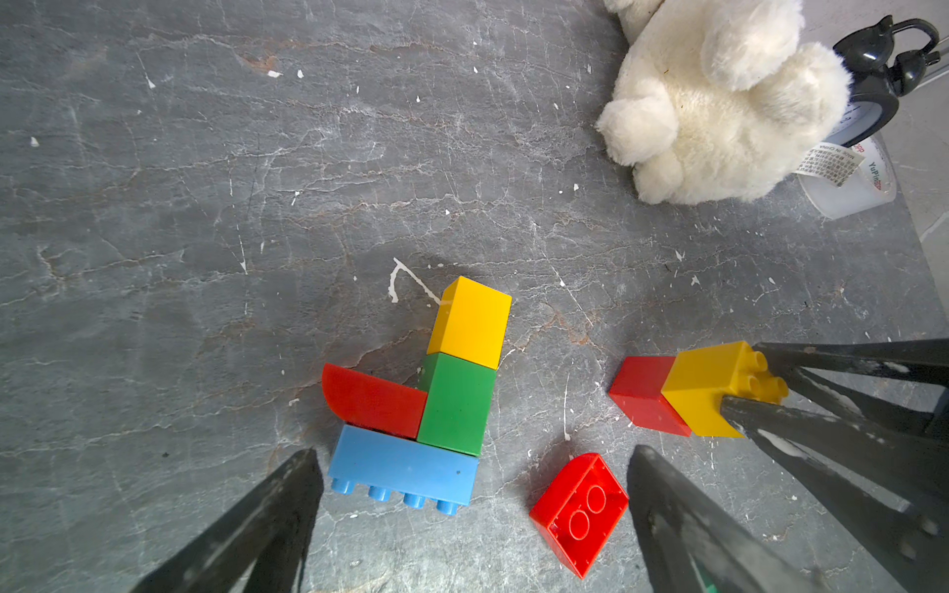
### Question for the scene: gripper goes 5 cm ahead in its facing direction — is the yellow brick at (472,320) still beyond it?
Yep

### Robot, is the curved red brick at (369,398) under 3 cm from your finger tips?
Nope

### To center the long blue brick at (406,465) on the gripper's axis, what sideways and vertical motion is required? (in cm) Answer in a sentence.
To line the gripper up with the long blue brick at (406,465) in its own frame, it should move 3.0 cm to the left and 4.4 cm down.

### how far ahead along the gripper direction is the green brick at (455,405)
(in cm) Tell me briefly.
5.5 cm ahead.

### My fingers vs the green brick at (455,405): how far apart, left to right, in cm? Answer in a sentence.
My estimate is 0.9 cm to the left.

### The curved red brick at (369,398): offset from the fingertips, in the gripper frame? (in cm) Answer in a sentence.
It's 4.6 cm to the left, 2.0 cm down and 4.7 cm forward in the gripper's frame.

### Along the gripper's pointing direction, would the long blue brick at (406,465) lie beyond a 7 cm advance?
Nope

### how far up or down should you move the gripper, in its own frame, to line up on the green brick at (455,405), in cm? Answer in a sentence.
For the arm to point straight at the green brick at (455,405), its up/down shift in the gripper's frame is 3.3 cm down.

